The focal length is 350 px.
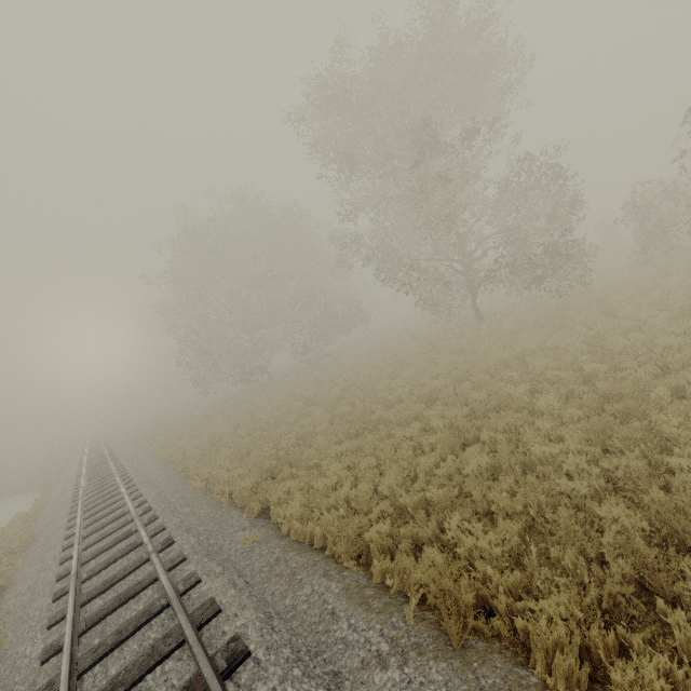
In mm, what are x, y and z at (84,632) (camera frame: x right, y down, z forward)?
(-4726, 5195, 6262)

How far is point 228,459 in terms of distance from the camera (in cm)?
1469

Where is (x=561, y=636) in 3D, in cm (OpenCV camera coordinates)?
(226, 304, 361)

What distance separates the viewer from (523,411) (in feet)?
28.1

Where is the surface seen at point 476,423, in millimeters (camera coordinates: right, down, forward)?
(3367, 2009, 8867)

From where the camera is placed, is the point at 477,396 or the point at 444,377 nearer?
the point at 477,396

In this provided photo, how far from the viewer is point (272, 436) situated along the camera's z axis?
47.9 feet

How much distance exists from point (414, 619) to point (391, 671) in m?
0.70

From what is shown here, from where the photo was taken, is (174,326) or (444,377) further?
(174,326)

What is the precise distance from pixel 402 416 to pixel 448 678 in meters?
7.50

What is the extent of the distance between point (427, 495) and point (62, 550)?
11.7m

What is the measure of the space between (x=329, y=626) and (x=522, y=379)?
26.7ft

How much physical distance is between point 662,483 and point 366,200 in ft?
57.5

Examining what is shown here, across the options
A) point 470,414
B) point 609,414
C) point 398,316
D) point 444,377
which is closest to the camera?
point 609,414

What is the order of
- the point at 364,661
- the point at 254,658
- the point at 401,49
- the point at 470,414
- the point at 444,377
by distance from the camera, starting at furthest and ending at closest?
the point at 401,49 → the point at 444,377 → the point at 470,414 → the point at 254,658 → the point at 364,661

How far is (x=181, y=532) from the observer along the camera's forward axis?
876cm

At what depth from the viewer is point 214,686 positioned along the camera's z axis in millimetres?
3951

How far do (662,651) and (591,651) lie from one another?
0.66 metres

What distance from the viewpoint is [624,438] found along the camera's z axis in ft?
18.9

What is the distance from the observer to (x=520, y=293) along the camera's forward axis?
17.8 m

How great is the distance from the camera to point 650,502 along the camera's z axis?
172 inches

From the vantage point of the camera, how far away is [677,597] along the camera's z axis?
147 inches

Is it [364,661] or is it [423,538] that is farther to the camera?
[423,538]
